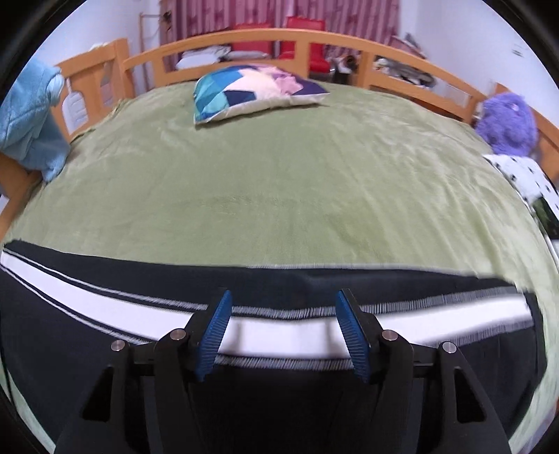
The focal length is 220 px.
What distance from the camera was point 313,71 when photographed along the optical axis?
1.266 metres

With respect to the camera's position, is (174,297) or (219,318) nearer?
(219,318)

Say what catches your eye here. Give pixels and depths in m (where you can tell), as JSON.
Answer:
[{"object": "patchwork pillow", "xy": [258, 91], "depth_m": 0.425}, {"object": "pants", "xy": [104, 335]}, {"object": "wooden rail", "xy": [279, 38]}, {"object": "purple plush toy", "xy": [506, 122]}]

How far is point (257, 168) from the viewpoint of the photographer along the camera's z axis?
0.314m

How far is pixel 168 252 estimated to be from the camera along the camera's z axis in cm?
21.3

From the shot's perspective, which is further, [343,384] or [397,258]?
[397,258]

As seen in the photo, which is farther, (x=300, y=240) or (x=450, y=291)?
(x=300, y=240)

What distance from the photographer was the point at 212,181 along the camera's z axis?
0.962 feet

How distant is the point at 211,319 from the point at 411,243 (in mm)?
244

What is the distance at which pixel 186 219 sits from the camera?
9.64 inches

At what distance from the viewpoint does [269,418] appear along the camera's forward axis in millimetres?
112

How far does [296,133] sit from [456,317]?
0.410 metres

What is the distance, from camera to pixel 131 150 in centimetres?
37.3

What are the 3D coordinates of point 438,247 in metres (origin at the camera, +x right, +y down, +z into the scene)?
(0.207, 0.014, 0.234)

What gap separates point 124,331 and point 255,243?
16.1cm

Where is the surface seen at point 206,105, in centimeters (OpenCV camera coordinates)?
(-17.6, -29.6, 39.7)

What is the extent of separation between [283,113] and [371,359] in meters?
0.540

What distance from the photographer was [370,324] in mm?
83
